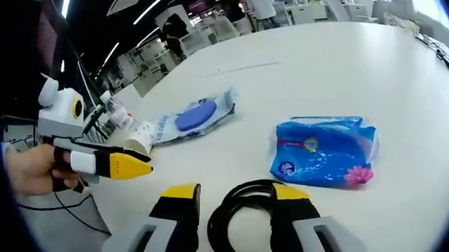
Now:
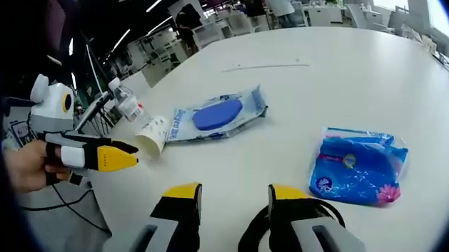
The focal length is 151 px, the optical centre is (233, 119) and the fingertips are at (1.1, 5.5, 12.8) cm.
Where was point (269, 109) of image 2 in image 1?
[237, 106]
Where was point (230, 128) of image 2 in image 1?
[205, 126]
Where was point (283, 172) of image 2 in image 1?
[249, 162]
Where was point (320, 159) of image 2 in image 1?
[280, 146]
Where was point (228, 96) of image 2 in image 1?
[205, 99]
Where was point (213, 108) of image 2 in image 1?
[192, 111]
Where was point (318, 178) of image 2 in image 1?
[280, 163]
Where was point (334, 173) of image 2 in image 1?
[296, 157]
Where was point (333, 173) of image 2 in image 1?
[294, 157]
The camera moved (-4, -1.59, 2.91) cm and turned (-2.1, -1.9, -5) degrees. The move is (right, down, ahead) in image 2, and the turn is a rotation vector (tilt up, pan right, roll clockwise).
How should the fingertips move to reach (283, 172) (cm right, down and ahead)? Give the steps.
Same point in image 1: (249, 162)
Lens distortion: too large to triangulate
Depth: about 17.8 cm
Right of the camera: about 6.4 cm
Down from the camera: about 6.9 cm
Offset = (right, down, depth) - fingertips = (6.4, 6.9, 17.8) - (1.1, 5.5, 12.8) = (5.3, 1.4, 5.0) cm
Between the fingers? no
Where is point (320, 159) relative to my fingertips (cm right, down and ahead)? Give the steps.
Same point in image 1: (280, 146)
Lens distortion: too large to triangulate
Depth: about 15.4 cm
Right of the camera: about 10.4 cm
Down from the camera: about 4.9 cm
Offset = (right, down, depth) - fingertips = (10.4, 4.9, 15.4) - (1.1, 5.5, 12.8) = (9.3, -0.6, 2.6) cm
Between the fingers? no
